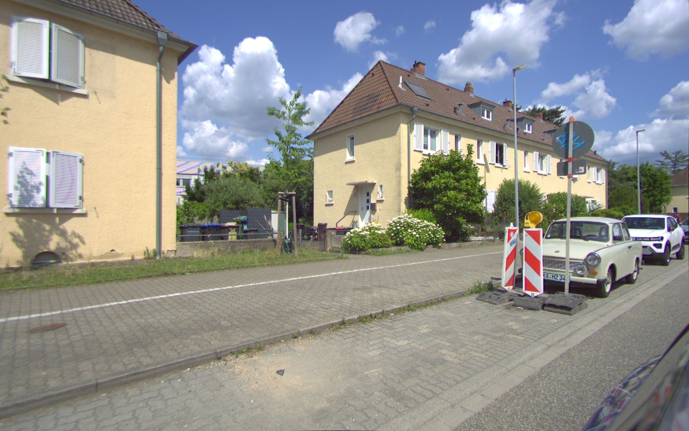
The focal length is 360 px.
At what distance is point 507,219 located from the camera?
19.2 meters

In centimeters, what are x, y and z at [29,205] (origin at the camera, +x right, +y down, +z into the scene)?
(-716, -13, 823)

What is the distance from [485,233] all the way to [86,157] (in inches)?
667

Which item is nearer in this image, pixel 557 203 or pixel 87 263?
pixel 87 263

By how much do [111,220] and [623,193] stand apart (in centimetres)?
4220

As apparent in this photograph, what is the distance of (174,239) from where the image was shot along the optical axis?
1049 centimetres

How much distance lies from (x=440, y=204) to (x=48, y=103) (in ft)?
42.8

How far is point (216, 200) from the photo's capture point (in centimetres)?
2488

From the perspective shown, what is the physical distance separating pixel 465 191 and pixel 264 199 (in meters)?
17.8

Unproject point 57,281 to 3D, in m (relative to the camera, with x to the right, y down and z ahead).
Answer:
(-5.29, 1.25, 6.67)

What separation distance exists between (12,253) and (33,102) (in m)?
3.44

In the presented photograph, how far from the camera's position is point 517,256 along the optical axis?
256 inches

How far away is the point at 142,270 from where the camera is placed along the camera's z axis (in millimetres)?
7913

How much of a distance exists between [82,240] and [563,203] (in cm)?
2409

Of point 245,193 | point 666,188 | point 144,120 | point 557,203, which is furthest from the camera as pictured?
point 666,188

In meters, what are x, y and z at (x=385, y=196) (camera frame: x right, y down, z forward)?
(2.27, -0.73, 17.63)

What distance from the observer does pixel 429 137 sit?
1827 cm

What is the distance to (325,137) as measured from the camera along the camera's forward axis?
22002mm

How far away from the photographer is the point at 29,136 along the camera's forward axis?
8367 mm

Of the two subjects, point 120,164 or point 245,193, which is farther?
point 245,193

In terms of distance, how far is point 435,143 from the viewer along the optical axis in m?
18.8

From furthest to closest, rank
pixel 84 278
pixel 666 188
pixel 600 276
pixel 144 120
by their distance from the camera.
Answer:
pixel 666 188, pixel 144 120, pixel 84 278, pixel 600 276
